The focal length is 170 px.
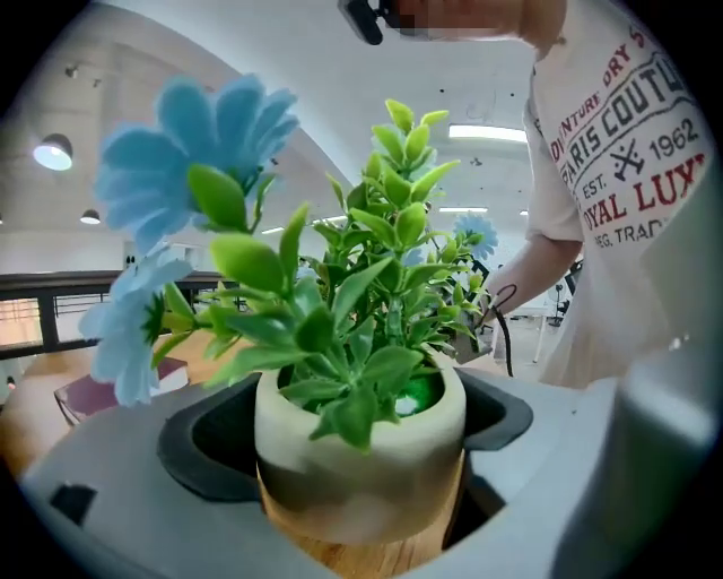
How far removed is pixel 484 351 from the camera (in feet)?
0.659

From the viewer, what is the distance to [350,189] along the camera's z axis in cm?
194.8

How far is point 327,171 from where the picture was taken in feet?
5.122

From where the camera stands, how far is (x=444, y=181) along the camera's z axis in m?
3.236

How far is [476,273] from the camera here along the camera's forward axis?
183 mm

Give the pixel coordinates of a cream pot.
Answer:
(359,489)

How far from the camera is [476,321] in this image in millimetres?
186

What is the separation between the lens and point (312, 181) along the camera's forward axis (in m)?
3.467
